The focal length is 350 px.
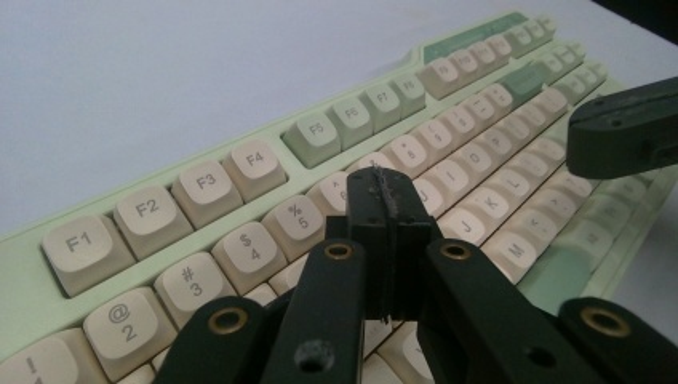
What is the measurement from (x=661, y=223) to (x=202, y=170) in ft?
0.828

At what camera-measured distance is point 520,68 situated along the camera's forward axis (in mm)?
202

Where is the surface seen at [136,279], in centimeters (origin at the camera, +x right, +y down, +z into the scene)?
(-5.9, 2.5, 10.1)

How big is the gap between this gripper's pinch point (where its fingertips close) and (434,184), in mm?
44

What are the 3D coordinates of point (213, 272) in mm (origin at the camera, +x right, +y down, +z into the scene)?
(-36, 23, 101)

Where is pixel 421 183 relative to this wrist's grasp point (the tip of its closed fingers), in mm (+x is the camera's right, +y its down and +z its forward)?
(23, -6, 28)

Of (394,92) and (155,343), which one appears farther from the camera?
(394,92)

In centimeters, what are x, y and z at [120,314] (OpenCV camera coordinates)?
(-5.7, 3.2, 8.9)

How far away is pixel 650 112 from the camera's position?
107 mm

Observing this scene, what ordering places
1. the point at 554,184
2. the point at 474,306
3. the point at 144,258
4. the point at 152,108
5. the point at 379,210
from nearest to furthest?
1. the point at 474,306
2. the point at 379,210
3. the point at 144,258
4. the point at 554,184
5. the point at 152,108

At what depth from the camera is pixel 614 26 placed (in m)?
0.360

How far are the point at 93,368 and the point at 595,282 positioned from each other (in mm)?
173

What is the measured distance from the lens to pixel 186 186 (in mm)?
111

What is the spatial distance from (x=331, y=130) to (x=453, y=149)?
0.196ft

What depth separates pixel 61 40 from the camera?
196mm

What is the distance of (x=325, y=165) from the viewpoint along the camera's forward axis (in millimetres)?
139

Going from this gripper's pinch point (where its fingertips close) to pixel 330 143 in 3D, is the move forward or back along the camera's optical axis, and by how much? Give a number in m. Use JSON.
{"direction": "forward", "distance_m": 0.026}

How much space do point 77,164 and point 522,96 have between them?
0.223 m

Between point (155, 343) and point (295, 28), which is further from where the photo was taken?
point (295, 28)

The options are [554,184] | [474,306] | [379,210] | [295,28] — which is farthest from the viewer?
[295,28]

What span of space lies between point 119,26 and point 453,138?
0.210 m

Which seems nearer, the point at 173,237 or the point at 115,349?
the point at 115,349

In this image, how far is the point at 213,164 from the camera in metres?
0.117

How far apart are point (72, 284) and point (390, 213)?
0.088 meters

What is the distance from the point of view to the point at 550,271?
13.2 centimetres

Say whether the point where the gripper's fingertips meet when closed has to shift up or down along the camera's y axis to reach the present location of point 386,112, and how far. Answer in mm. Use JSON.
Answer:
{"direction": "up", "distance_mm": 37}

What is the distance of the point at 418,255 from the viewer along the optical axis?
0.078m
